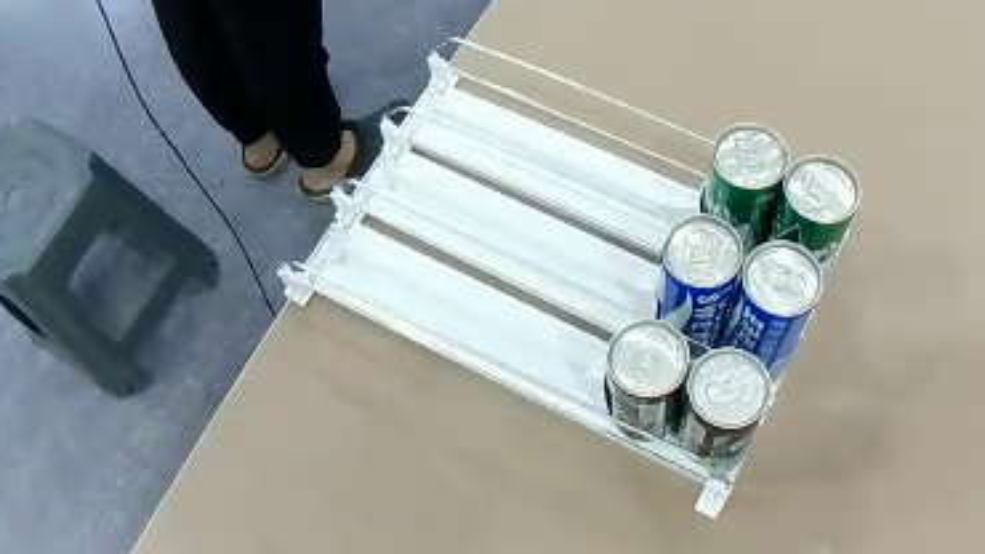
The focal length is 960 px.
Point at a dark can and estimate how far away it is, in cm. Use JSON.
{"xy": [645, 355], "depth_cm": 59.0}
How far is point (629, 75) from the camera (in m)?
0.820
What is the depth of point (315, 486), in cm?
69.6
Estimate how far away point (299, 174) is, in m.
1.862
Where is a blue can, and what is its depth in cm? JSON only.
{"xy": [698, 251], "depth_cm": 59.6}
